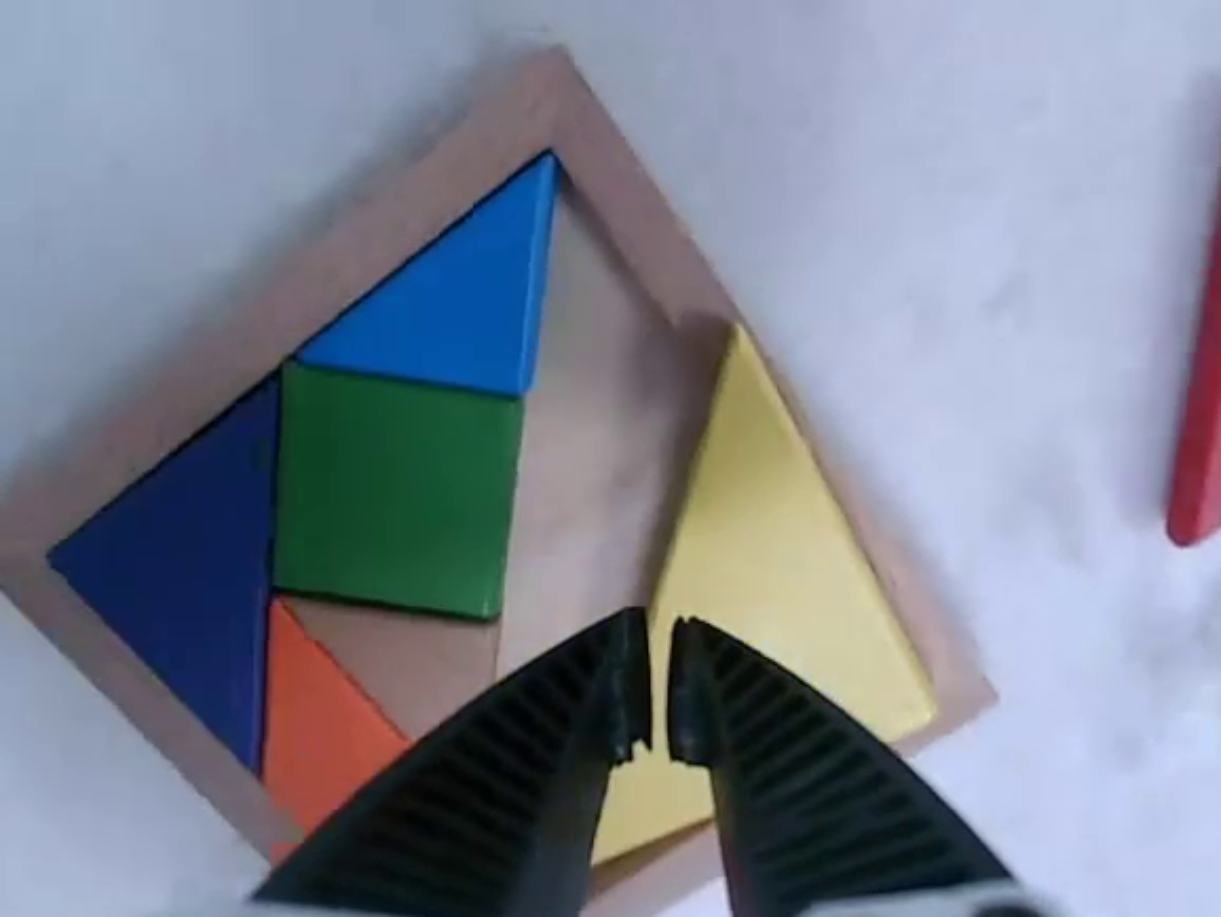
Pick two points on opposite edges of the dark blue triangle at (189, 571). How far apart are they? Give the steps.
Physical span ≈ 3.4 cm
Opposite edges: (51, 565), (268, 575)
Span in the image = √((268 - 51)² + (575 - 565)²) = 217 px
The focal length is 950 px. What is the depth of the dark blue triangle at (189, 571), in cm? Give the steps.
Depth = focal length × physical span / span in the image = 950 × 3.4 / 217 = 14.9 cm
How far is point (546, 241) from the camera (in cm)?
13.7
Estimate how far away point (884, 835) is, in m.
0.088
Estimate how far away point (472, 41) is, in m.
0.133
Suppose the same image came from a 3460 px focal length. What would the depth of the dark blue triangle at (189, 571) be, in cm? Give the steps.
Depth = focal length × physical span / span in the image = 3460 × 3.4 / 217 = 54.2 cm
